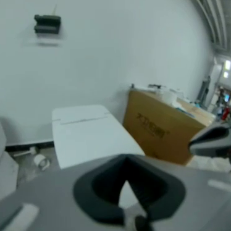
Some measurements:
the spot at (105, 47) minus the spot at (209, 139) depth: 514 mm
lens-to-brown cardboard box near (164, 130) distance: 657 mm
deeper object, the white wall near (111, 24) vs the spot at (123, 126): The spot at (123, 126)
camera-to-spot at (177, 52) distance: 1028 mm
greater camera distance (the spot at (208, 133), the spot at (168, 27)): The spot at (168, 27)
